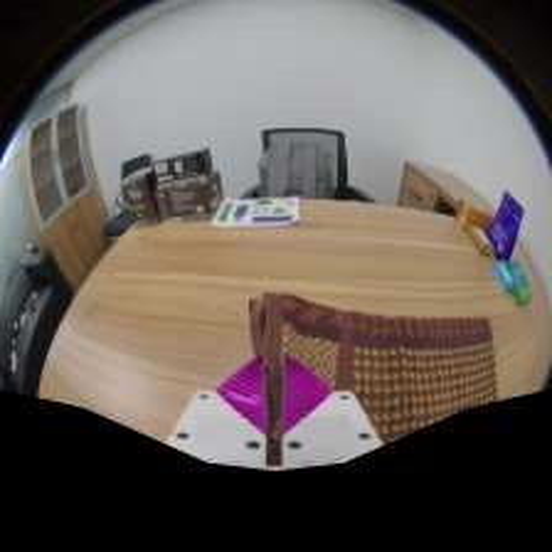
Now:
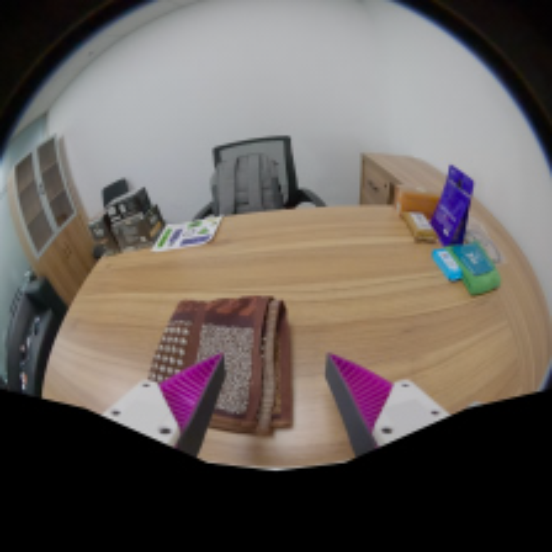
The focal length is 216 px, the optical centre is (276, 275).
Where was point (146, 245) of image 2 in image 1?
[201, 217]
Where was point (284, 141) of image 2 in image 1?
[338, 136]
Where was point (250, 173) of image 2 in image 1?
[305, 161]
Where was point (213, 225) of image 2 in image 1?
[290, 206]
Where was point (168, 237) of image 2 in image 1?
[231, 212]
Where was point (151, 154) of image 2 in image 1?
[183, 131]
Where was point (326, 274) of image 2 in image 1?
[432, 274]
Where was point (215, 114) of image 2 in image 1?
[258, 99]
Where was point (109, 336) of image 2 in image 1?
[158, 334]
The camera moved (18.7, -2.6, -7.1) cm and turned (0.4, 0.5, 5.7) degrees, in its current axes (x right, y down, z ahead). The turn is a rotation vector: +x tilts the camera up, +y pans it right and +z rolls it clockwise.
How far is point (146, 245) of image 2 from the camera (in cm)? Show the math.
In image 1: (201, 217)
Lens distortion: too large to triangulate
Depth by eye ≈ 54.3 cm
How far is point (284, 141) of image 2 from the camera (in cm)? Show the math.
In image 1: (338, 136)
Lens distortion: too large to triangulate
Depth by eye ≈ 95.5 cm
